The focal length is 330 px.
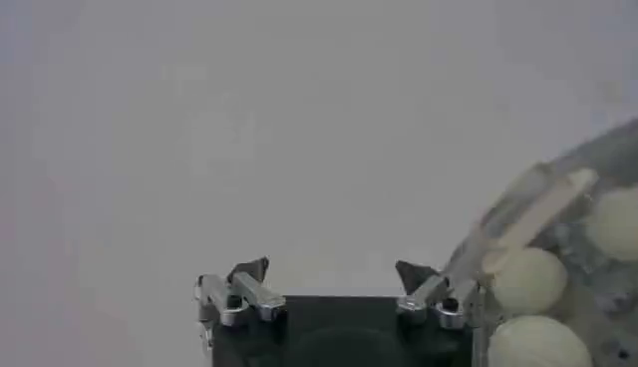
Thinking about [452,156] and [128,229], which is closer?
[452,156]

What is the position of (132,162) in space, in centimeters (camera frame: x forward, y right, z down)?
(69.1, -39.0, -4.6)

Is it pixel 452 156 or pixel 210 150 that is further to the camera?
pixel 210 150

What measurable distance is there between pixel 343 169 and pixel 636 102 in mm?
521

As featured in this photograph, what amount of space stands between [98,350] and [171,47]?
684 millimetres

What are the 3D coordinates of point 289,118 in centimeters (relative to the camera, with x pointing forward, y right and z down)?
(64.8, -5.3, -12.9)

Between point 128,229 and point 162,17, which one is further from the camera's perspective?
point 128,229

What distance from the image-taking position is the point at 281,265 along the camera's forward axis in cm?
67.5

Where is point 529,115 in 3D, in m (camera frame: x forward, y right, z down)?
(0.592, 0.386, -0.125)

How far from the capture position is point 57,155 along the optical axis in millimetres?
686

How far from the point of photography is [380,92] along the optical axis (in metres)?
0.623

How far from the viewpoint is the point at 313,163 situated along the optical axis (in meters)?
0.656

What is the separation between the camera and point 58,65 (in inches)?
26.20

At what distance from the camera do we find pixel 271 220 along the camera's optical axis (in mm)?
674

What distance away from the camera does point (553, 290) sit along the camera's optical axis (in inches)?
12.71

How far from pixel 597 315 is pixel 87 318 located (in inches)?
35.53

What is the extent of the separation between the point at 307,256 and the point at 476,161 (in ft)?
1.222

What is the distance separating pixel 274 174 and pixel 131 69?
0.356 meters

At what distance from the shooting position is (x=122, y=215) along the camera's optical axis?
0.706 metres

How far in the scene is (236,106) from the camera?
659mm

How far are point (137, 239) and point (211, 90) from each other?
1.179 ft
